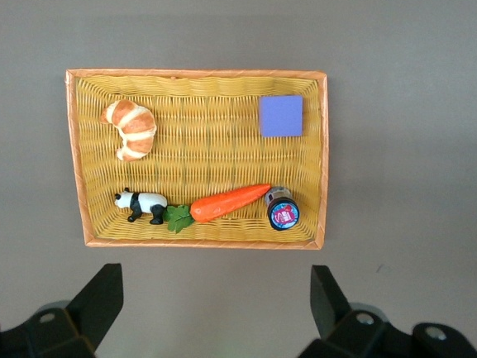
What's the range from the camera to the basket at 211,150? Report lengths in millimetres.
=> 557 mm
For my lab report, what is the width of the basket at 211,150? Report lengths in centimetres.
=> 28 cm
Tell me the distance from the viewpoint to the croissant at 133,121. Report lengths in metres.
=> 0.50 m
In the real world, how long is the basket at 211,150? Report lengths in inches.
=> 16 in
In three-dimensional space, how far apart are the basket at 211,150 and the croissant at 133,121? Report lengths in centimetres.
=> 14 cm
